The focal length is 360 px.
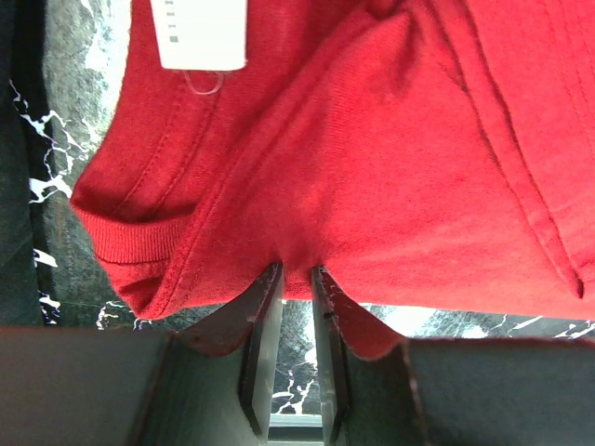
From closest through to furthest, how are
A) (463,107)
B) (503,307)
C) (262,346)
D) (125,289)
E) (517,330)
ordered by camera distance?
(262,346)
(463,107)
(125,289)
(503,307)
(517,330)

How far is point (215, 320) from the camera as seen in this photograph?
0.09 m

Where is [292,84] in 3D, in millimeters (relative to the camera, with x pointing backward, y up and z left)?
(-94, 37, 2)

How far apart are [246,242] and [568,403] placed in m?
0.10

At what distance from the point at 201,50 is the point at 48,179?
0.07 meters

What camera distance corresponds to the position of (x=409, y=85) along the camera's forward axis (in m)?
0.10

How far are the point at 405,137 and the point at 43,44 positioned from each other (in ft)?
0.33

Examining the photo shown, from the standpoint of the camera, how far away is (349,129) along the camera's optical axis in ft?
0.34

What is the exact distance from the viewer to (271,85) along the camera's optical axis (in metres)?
0.10

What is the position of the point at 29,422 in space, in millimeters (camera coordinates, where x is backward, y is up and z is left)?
(-29, -16, 22)

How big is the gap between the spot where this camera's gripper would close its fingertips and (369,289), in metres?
0.03

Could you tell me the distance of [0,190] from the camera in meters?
0.09

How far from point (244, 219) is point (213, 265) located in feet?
0.07

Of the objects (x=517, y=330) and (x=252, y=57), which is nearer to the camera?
(x=252, y=57)

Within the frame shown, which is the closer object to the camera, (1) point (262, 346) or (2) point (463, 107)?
(1) point (262, 346)

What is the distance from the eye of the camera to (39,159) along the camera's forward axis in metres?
0.11

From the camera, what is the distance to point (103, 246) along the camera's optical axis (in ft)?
0.37

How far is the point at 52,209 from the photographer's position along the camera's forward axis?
0.12m

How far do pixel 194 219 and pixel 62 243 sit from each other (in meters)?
0.06

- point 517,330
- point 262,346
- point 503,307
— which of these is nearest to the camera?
point 262,346

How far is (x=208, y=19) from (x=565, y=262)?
0.529ft

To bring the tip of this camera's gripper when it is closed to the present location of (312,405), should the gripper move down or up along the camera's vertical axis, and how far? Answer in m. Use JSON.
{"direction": "down", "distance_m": 0.099}

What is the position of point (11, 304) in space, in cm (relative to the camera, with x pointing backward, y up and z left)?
(-12.3, -2.7, 9.9)

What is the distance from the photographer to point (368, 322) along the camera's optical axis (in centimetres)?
8.6

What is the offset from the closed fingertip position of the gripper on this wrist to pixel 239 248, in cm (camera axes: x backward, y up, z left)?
(2.4, 1.2, 1.9)

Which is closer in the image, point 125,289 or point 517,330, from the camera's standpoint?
point 125,289

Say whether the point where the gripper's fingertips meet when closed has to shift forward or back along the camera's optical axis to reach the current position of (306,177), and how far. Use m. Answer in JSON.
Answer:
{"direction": "back", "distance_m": 0.037}
